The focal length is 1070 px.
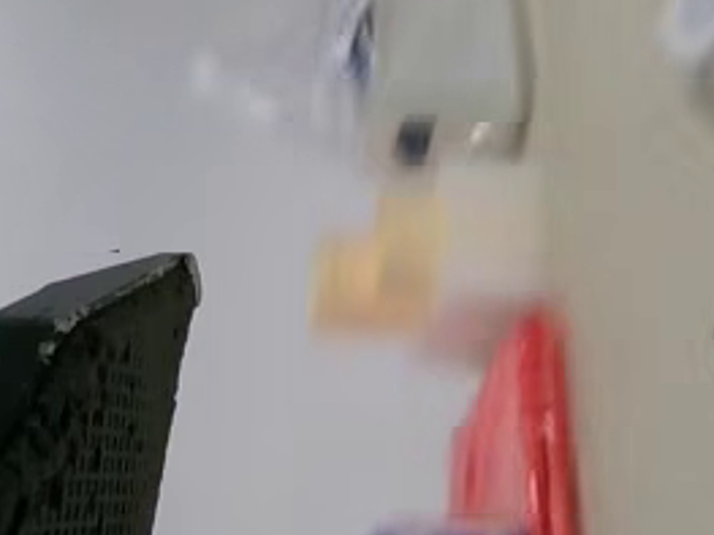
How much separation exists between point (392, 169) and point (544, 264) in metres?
0.124

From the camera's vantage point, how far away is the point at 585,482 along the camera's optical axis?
45.6cm

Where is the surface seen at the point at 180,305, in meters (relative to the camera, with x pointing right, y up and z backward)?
(-0.016, -0.003, -0.100)

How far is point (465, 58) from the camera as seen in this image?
0.595 metres

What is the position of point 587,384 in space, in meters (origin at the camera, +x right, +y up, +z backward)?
(0.100, -0.051, -0.459)

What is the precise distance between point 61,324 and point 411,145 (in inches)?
21.07

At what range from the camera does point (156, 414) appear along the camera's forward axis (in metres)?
0.092

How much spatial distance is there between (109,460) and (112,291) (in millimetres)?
13

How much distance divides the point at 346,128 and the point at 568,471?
0.828ft

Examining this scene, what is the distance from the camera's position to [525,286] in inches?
21.12

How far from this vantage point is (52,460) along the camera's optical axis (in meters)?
0.072

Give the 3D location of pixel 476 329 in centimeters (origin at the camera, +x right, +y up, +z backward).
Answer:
(6.3, -3.2, -55.8)

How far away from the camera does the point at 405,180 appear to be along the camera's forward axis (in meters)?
0.626

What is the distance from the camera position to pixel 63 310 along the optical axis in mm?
79

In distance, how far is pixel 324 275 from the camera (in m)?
0.610

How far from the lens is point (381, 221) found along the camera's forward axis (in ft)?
1.925
